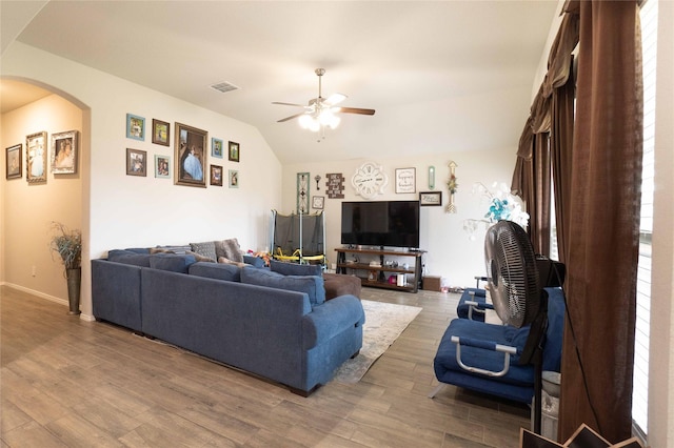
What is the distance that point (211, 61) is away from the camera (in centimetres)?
365

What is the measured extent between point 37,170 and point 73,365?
12.3 ft

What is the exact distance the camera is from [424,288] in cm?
577

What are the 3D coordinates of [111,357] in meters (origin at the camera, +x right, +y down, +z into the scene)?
(-2.10, 1.24, 2.91)

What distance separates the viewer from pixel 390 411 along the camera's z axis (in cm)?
216

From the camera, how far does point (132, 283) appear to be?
3.41 m

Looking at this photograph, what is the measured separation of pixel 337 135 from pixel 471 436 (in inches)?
206

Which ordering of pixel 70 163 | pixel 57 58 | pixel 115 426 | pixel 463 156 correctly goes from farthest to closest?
pixel 463 156, pixel 70 163, pixel 57 58, pixel 115 426

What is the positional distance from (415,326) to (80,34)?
476cm

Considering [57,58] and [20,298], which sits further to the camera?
[20,298]

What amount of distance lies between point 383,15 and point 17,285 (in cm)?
700

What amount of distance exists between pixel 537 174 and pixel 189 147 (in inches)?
192

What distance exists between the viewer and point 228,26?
2.95 metres

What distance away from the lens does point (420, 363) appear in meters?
2.89

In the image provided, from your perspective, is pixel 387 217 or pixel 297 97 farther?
pixel 387 217

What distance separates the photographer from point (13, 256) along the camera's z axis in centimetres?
540

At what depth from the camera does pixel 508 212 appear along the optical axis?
280 centimetres

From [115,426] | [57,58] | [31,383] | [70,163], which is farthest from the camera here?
[70,163]

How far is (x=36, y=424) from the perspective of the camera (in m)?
1.97

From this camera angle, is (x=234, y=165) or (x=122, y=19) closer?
(x=122, y=19)

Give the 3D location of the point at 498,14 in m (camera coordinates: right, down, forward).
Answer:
(1.40, -1.81, 2.71)

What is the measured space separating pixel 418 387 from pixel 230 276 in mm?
1817

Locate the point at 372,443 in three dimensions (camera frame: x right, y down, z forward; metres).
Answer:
(0.21, 1.29, 1.85)
